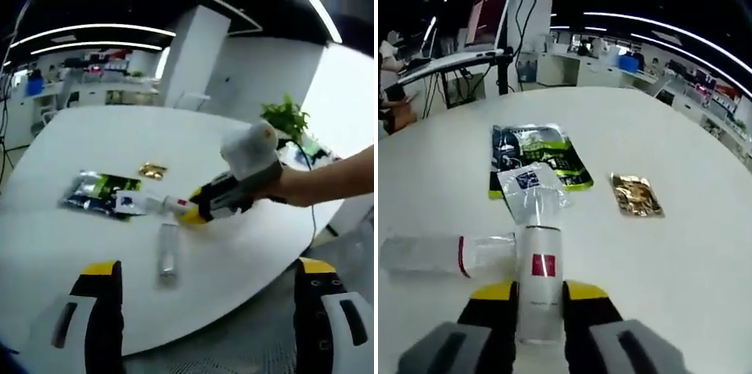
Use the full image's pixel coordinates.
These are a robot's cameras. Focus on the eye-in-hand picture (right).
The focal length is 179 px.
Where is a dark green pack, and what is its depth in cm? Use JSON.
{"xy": [538, 153], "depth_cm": 23.3}
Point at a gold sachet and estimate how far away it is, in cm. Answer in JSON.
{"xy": [637, 195], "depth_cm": 19.6}
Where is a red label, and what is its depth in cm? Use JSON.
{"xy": [543, 264], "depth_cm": 11.0}
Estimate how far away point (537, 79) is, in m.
3.013
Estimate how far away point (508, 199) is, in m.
0.178
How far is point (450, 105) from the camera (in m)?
1.274
